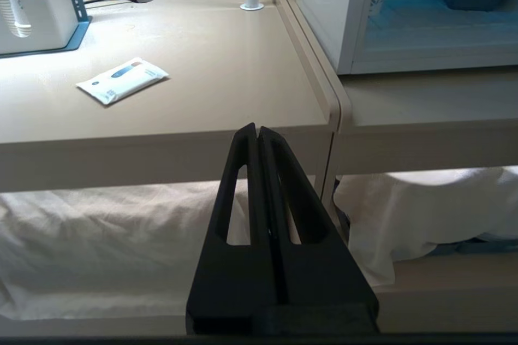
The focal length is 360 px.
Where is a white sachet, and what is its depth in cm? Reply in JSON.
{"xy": [137, 73], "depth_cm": 60.7}
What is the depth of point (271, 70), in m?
0.61
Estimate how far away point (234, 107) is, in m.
0.53
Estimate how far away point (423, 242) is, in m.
0.82
